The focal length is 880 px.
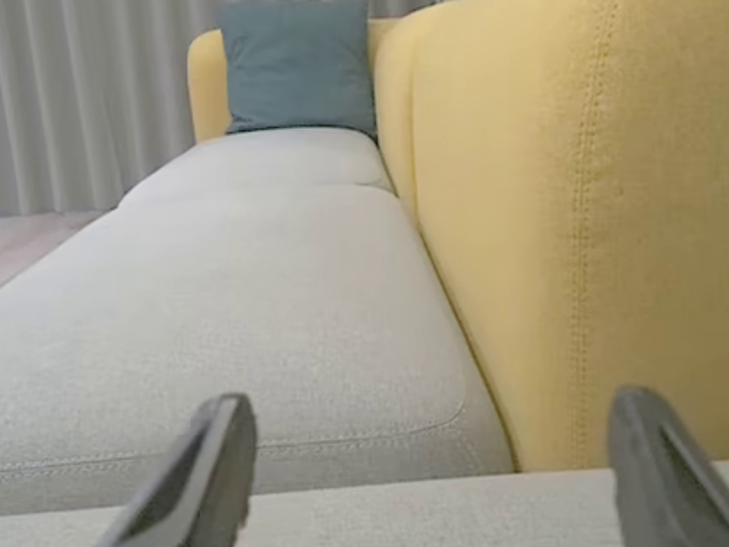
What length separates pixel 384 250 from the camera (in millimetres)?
1120

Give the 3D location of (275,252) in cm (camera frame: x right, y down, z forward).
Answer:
(-10.7, -2.4, 108.2)

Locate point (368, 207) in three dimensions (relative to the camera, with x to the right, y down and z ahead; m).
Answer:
(0.007, -0.102, 1.402)

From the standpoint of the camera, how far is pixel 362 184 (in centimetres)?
173.1

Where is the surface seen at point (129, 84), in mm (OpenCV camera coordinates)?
(-958, -766, 3741)

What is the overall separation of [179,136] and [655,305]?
11.241 ft

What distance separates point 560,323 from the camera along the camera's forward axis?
59.3cm

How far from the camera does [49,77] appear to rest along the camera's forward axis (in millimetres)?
3718

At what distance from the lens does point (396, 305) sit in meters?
0.88

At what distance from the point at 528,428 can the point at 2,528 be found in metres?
0.37

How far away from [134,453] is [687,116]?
1.430 ft

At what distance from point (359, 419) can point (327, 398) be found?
0.03 metres

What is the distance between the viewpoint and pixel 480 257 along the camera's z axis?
0.81m

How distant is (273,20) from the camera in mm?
2834

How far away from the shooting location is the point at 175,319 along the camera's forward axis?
814 mm

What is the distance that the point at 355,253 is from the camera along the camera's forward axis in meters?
1.07
